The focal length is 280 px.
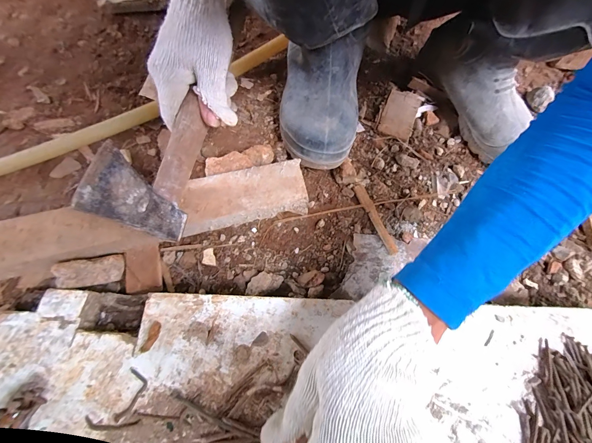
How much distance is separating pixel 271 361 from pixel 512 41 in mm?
428

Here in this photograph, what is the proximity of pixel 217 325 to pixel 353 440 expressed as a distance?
147mm

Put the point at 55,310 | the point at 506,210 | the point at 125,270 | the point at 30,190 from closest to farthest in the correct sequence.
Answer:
the point at 506,210, the point at 55,310, the point at 125,270, the point at 30,190

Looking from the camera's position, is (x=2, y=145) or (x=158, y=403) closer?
(x=158, y=403)

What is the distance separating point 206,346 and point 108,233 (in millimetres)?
160

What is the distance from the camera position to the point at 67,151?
366mm

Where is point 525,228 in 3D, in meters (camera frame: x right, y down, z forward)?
(0.163, 0.005, 0.199)

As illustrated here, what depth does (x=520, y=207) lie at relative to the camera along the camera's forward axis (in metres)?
0.200

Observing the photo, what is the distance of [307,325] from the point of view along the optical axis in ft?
0.871

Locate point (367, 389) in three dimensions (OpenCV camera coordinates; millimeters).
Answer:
(46, 109, 181)

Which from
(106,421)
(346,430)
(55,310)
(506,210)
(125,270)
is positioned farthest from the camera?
(125,270)

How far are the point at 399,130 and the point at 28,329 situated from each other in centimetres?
48.5

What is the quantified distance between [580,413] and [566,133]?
226mm

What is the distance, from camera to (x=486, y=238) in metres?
0.204

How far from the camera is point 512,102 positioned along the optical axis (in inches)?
14.76

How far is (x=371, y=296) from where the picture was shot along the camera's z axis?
0.224 m

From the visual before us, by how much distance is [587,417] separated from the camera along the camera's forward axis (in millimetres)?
228

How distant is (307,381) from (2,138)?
0.499 metres

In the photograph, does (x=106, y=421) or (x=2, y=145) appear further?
(x=2, y=145)

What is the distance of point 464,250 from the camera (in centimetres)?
20.6

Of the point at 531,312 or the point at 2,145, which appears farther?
the point at 2,145

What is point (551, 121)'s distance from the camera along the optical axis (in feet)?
0.719

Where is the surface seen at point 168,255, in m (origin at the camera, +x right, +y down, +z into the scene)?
(-0.149, 0.039, 0.326)
